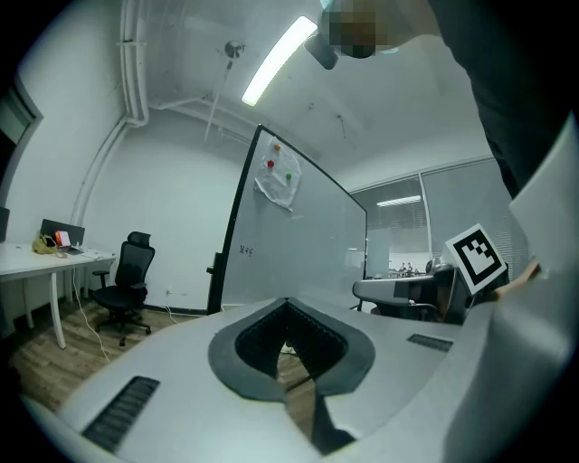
Say the depth of point (x=215, y=128). (in m) A rough figure will do. Format: JSON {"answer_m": 2.2}
please estimate depth for point (x=190, y=125)
(in m) A rough figure will do. Format: JSON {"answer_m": 1.8}
distance from point (x=215, y=128) to point (x=298, y=202)? (in m) A rough figure will do. Format: JSON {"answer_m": 2.9}
which is deeper point (x=340, y=223) or point (x=298, y=202)
Format: JSON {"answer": "point (x=340, y=223)"}
what depth is point (x=406, y=169) at
(in m) A rough figure will do. Format: JSON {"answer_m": 1.6}
how far is it point (x=183, y=283) to point (x=175, y=301)
(in m) A rough figure will do. Format: JSON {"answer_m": 0.3}
